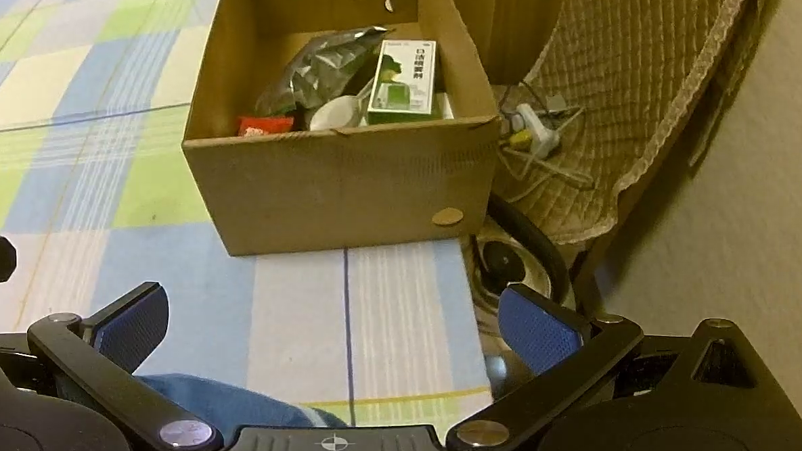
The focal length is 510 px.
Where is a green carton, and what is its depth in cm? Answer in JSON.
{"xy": [403, 84], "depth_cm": 46.9}
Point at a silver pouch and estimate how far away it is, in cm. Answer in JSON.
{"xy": [322, 67], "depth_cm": 48.8}
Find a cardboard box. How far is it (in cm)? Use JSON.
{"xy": [342, 165], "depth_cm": 34.4}
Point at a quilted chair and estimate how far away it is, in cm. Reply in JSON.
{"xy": [653, 24], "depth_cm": 65.2}
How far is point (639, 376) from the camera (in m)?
0.073
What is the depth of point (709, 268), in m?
0.671
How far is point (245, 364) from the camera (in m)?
0.350
